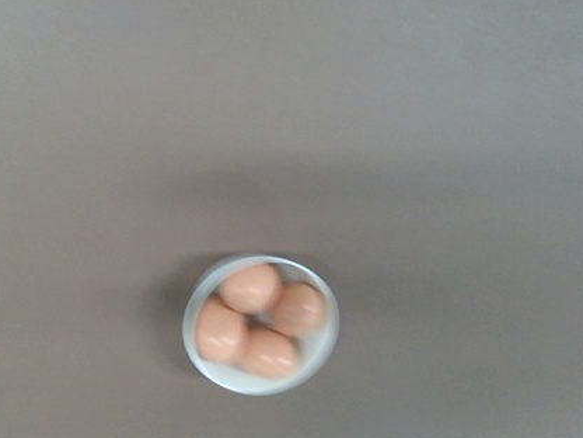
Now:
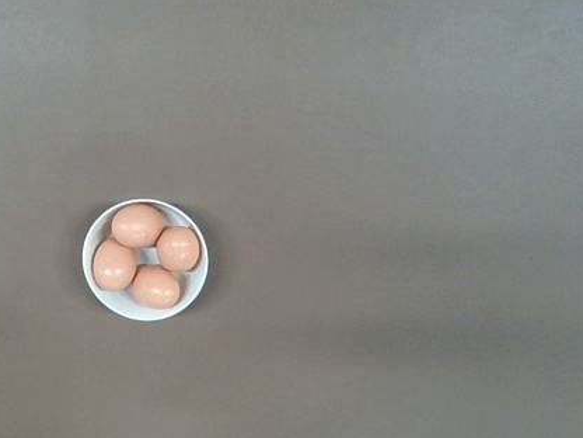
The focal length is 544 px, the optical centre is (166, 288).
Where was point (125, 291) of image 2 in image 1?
[235, 362]
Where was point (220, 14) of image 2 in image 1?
[362, 39]
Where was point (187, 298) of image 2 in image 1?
[309, 368]
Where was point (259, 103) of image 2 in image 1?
[394, 143]
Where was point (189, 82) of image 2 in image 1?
[318, 117]
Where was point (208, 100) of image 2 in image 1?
[336, 139]
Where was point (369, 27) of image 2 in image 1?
[525, 59]
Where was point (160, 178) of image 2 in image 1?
[272, 229]
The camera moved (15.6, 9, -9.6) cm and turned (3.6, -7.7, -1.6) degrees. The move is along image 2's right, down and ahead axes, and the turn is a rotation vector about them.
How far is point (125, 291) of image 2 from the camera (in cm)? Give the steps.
Match in image 1: (235, 362)
Lens distortion: small
Corrected for the turn = (235, 362) rotated by (-3.6, 7.7, 1.6) degrees = (310, 403)
Shift in x = 310 − 125 = 185 px
Pixels from centre = 310 − 166 = 144 px
Depth = (focal length × move right − pixels from centre × move ahead) ÷ shift = (544 × 15.6 − 144 × (-9.6)) ÷ 185 = (8486.4 − (-1382.4)) ÷ 185 = 9868.8 ÷ 185 = 53.3 cm
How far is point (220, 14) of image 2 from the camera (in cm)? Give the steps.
Match in image 1: (362, 39)
Lens distortion: small
Corrected for the turn = (362, 39) rotated by (-3.6, 7.7, 1.6) degrees = (449, 72)
Shift in x = 449 − 220 = 229 px
Pixels from centre = 449 − 166 = 283 px
Depth = (focal length × move right − pixels from centre × move ahead) ÷ shift = (544 × 15.6 − 283 × (-9.6)) ÷ 229 = (8486.4 − (-2716.8)) ÷ 229 = 11203.2 ÷ 229 = 48.9 cm
